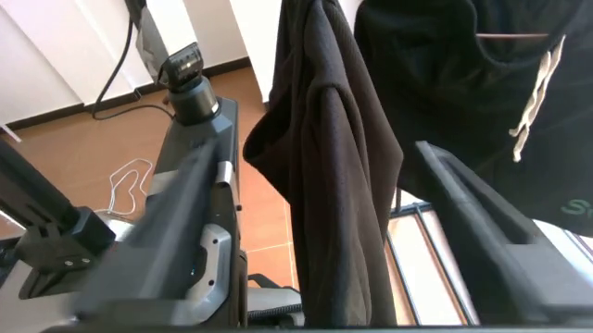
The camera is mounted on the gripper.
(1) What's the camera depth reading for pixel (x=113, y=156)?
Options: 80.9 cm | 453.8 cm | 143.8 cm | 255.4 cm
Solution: 255.4 cm
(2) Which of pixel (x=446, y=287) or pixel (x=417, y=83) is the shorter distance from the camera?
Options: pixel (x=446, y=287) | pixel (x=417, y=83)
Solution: pixel (x=417, y=83)
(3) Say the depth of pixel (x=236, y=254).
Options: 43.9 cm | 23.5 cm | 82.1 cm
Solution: 43.9 cm
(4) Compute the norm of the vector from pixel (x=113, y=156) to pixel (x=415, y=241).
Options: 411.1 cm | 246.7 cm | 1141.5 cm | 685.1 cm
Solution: 246.7 cm
